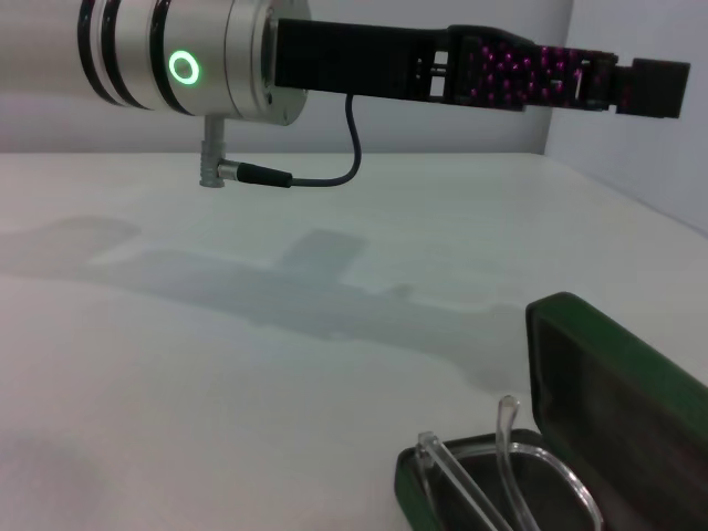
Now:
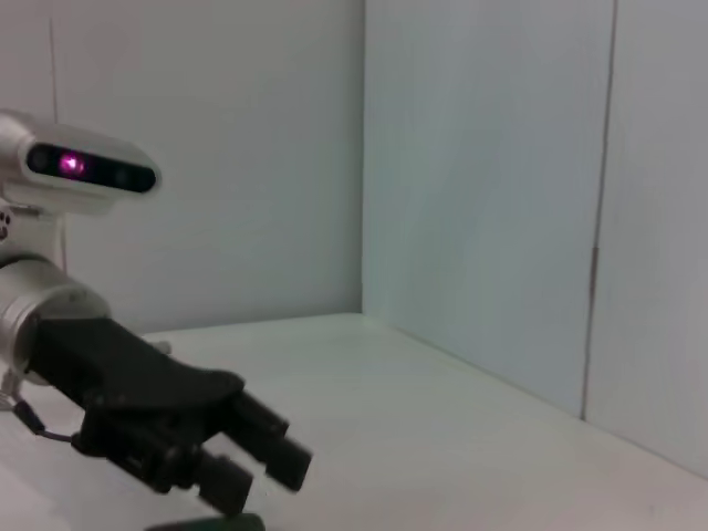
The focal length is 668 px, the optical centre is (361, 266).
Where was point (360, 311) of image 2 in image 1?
[541, 153]
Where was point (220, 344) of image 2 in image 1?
[380, 178]
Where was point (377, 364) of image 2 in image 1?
[575, 221]
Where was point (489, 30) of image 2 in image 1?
out of view
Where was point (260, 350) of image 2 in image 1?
[428, 189]
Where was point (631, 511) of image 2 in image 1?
out of view
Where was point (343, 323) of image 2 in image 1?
[521, 167]
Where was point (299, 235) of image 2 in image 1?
hidden
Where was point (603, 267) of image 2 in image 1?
out of view
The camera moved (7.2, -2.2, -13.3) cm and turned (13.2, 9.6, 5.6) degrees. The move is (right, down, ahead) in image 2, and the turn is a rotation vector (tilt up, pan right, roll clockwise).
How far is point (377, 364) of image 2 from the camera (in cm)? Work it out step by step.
In image 1: (575, 221)
Lens distortion: small
Corrected for the turn = (575, 221) rotated by (-13.2, -9.6, -5.6) degrees = (460, 360)
Parallax in x = 460 − 377 = 83 px
Pixels from centre = 460 − 361 = 99 px
Depth = (focal length × move right − pixels from centre × move ahead) ÷ parallax = (668 × 7.2 − 99 × (-13.3)) ÷ 83 = (4809.6 − (-1316.7)) ÷ 83 = 6126.3 ÷ 83 = 73.8 cm
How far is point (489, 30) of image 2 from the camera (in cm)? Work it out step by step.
In image 1: out of view, so can't triangulate
Depth by eye ≈ 67.6 cm
